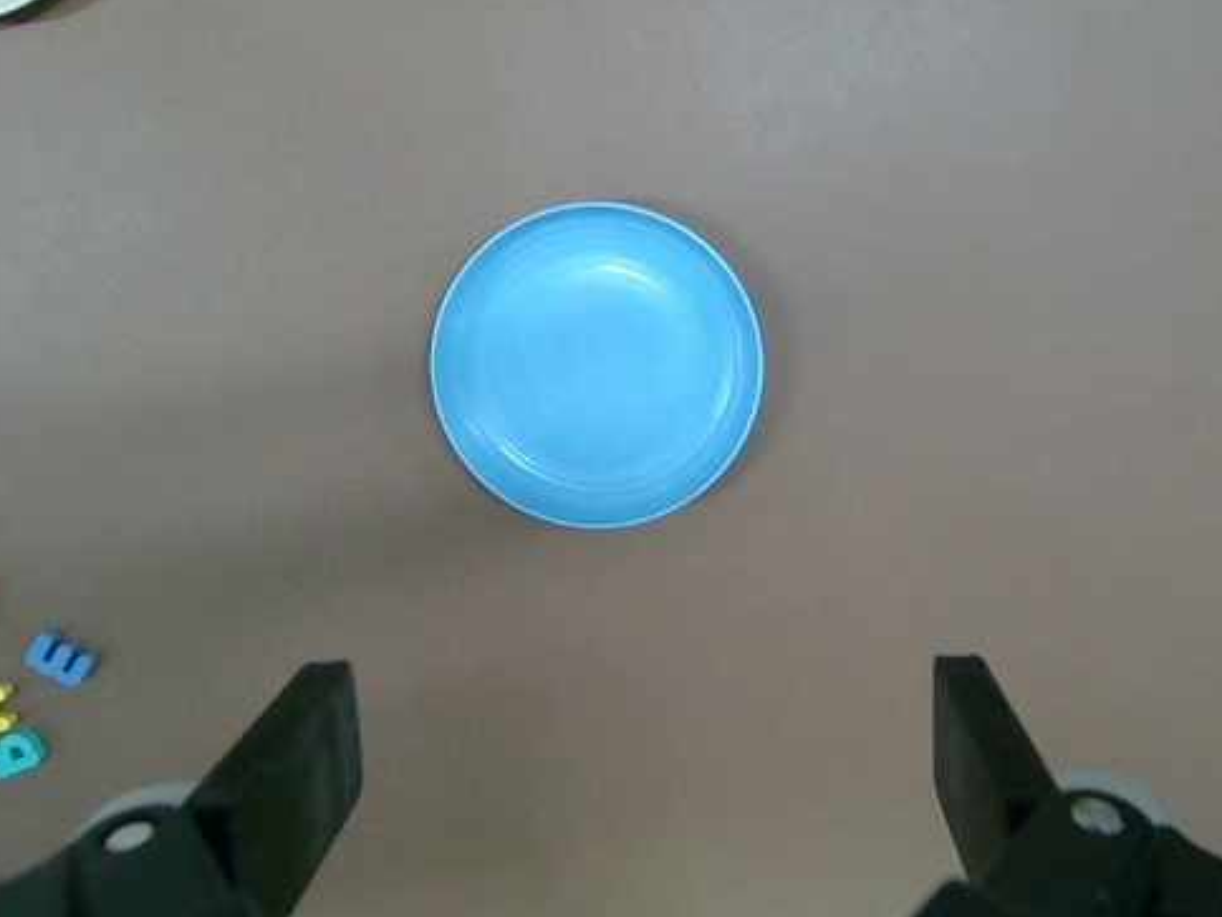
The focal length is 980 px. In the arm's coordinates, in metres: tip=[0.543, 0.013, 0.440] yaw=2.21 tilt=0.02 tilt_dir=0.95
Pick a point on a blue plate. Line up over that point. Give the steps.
Blue plate: at (597, 365)
Going straight down, the gripper lands at: (683, 318)
Gap right in the image ≈ -0.053 m
Gap up in the image ≈ -0.028 m
Image right, in the arm's axes = (cos(yaw), sin(yaw)) = (cos(2.21), sin(2.21)) = (-0.597, 0.803)
Image up, in the arm's axes = (-sin(yaw), cos(yaw)) = (-0.803, -0.597)
Move = gap right × image right + gap up × image up = -0.053 × (-0.597, 0.803) + (-0.028) × (-0.803, -0.597) = (0.054, -0.026) m
Target = tip + move = (0.543, 0.013) + (0.054, -0.026) = (0.597, -0.013) m
Length of the move = √(0.054² + (-0.026)²) = 0.060 m
Lined up to begin with (within 0.02 m)? 0.060 ≥ 0.02, so no
